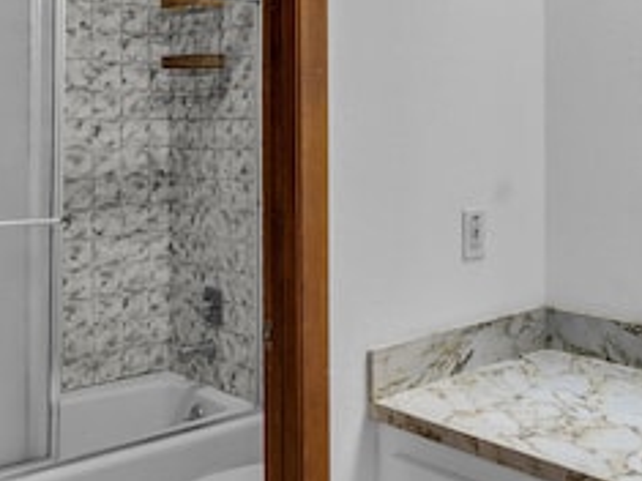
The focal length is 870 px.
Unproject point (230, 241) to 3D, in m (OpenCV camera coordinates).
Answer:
(-0.29, -0.01, 3.22)

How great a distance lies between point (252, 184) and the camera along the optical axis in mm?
3106

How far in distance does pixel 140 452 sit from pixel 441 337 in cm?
138

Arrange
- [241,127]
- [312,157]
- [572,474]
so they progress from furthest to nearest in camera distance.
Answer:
[241,127] → [312,157] → [572,474]

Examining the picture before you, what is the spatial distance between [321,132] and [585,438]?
0.75m

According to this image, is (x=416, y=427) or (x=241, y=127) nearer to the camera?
(x=416, y=427)

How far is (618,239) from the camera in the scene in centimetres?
195

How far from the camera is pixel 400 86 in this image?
1.82m

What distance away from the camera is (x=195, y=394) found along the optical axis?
3378 millimetres

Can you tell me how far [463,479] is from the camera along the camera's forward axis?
66.1 inches

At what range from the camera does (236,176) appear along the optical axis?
3.18m

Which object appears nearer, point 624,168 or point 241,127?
point 624,168

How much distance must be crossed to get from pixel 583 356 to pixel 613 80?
0.66m

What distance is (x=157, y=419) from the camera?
3.43 m

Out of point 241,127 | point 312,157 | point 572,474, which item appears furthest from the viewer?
point 241,127

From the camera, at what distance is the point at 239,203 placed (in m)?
3.18

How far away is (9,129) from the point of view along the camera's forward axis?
307 cm

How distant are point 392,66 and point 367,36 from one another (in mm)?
85

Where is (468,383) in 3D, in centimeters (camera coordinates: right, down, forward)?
(32, 30, 190)

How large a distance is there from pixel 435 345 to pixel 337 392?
25 cm

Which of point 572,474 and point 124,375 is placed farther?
point 124,375

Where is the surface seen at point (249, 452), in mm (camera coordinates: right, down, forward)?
(-204, 683, 3136)

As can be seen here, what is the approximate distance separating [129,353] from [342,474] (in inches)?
68.2
